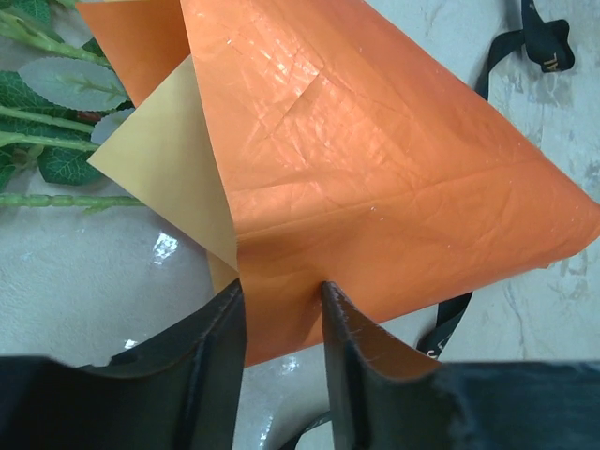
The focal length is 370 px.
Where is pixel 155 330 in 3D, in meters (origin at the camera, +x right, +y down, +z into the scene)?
(-0.082, 0.056, 0.197)

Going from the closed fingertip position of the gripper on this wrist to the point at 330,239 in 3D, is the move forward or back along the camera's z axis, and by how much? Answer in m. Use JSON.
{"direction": "back", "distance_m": 0.018}

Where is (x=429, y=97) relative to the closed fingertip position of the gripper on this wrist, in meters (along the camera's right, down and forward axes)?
(0.059, -0.078, 0.000)

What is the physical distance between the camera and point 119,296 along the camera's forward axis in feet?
0.636

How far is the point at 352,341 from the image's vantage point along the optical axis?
8.4cm

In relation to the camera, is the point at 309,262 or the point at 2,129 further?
the point at 2,129

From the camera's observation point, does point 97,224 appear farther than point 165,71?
Yes

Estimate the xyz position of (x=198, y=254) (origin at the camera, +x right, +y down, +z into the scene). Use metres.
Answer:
(-0.062, 0.015, 0.209)

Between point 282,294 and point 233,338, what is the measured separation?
3.1 centimetres

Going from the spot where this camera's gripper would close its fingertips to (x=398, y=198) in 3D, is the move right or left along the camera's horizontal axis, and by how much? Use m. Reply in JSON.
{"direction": "right", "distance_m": 0.042}

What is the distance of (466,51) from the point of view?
0.296m

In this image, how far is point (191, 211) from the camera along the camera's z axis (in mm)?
154

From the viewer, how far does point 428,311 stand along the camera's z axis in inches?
9.99

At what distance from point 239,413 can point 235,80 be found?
17.8 cm

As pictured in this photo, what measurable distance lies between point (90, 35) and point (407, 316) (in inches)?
10.11

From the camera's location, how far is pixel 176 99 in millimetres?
143

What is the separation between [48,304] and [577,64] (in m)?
0.461

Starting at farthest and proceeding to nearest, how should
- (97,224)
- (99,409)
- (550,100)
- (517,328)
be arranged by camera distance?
(550,100) → (517,328) → (97,224) → (99,409)

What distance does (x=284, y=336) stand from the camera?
0.156m

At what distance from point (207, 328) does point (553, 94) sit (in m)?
0.370

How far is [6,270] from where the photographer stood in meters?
0.179

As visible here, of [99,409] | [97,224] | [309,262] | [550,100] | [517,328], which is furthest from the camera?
[550,100]

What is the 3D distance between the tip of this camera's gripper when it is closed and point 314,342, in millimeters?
38

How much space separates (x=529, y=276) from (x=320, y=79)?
0.839ft

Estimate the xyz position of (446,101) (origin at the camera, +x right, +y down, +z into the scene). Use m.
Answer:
(0.060, -0.054, 0.156)

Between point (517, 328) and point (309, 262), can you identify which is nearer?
point (309, 262)

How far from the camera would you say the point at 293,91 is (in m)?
0.121
